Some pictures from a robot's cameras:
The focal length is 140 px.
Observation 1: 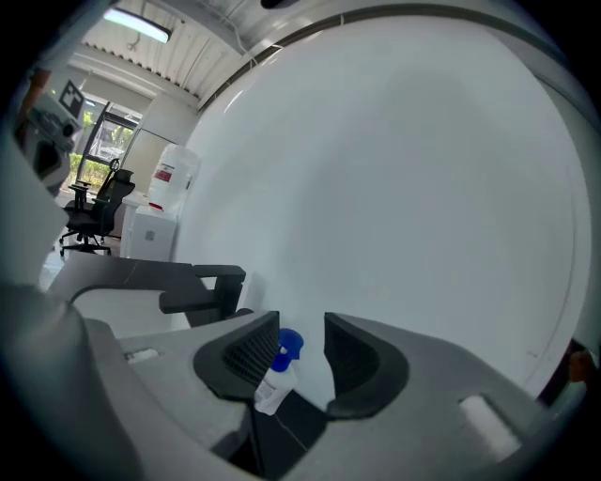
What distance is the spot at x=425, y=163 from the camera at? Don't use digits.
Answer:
sixteen centimetres
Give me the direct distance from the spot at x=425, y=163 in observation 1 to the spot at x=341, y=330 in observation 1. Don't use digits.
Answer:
twenty-six centimetres
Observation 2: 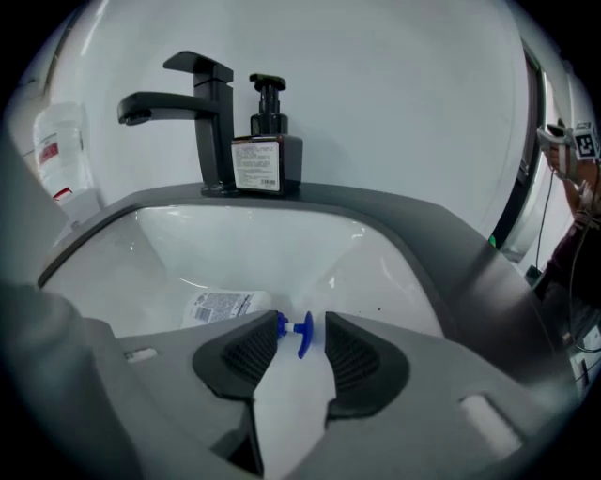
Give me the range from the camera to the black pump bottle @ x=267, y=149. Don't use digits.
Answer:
thirteen centimetres
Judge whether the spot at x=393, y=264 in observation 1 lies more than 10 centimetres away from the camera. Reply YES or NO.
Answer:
YES
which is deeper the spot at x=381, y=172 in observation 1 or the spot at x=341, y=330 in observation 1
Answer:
the spot at x=381, y=172 in observation 1
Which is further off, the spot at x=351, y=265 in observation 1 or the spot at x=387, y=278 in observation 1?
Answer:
the spot at x=351, y=265 in observation 1
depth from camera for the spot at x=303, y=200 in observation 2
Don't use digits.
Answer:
sixteen centimetres
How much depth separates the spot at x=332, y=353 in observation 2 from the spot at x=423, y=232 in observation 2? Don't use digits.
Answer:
two centimetres
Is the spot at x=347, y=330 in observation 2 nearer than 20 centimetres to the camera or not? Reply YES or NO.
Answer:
YES
